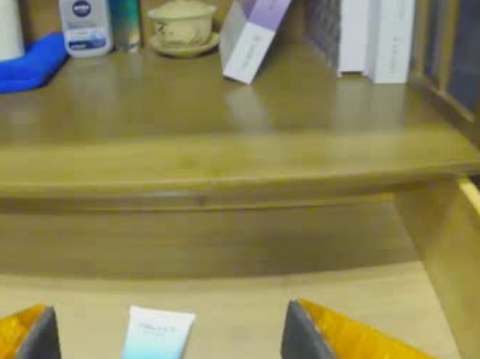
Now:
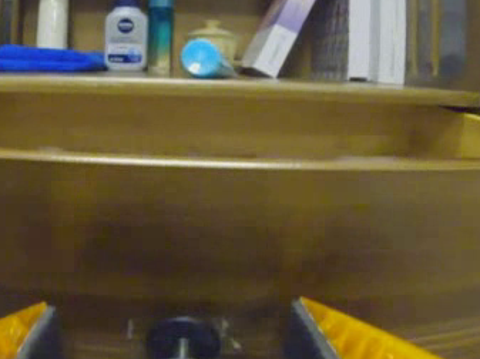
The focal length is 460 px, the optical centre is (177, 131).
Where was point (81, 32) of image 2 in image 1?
[37, 12]
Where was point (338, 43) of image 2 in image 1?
[330, 23]
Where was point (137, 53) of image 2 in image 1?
[100, 37]
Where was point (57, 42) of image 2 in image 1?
[11, 34]
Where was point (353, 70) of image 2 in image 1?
[346, 65]
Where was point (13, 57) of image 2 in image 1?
out of view
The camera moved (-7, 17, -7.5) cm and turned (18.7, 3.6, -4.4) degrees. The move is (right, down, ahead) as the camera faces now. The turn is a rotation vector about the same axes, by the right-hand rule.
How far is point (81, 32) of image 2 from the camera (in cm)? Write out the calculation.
Match in image 1: (37, 12)
Lens distortion: too large to triangulate
Depth ≈ 67.7 cm
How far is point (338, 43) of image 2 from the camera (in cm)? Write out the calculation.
Match in image 1: (330, 23)
Lens distortion: too large to triangulate
Depth ≈ 56.2 cm
